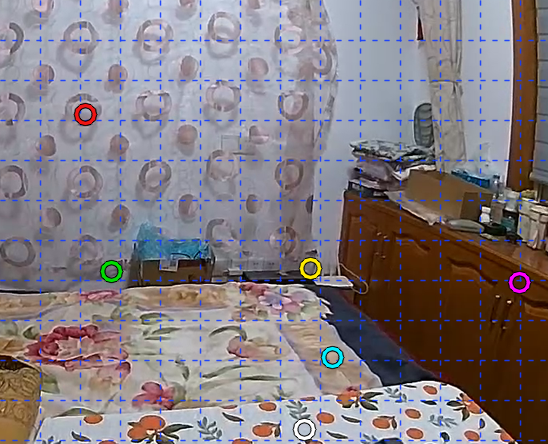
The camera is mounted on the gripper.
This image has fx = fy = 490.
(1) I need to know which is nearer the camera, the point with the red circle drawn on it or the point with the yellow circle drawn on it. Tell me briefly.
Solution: The point with the red circle drawn on it is nearer the lens.
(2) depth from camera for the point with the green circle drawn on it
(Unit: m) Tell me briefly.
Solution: The point with the green circle drawn on it sits about 2.08 m away.
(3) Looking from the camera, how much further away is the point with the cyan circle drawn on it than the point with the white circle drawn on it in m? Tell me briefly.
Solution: I'd say 0.70 m.
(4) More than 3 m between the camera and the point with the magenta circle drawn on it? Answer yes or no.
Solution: No
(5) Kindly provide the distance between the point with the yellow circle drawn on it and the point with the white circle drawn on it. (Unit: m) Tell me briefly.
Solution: Roughly 1.93 m.
